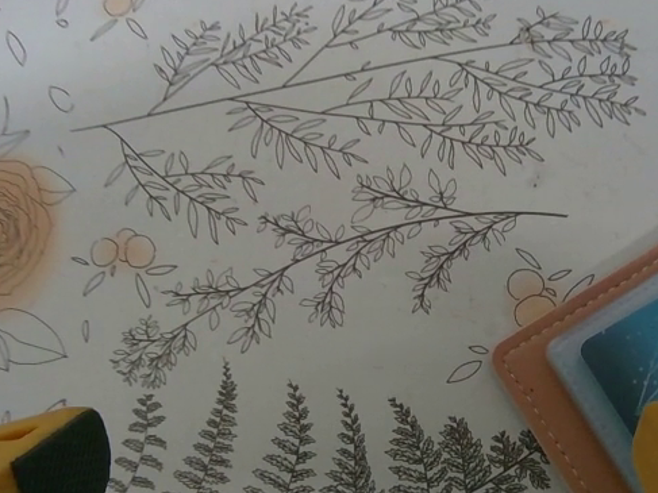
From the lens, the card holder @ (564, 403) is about 12 centimeters away.
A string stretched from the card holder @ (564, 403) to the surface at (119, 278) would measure 12 centimeters.
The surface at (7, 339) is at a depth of 15 centimeters.
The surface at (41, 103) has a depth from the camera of 16 centimeters.
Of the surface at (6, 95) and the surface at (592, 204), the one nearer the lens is the surface at (592, 204).
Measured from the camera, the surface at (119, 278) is 15 centimeters away.
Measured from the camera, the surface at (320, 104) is 14 centimeters away.
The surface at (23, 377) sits 15 centimeters from the camera.
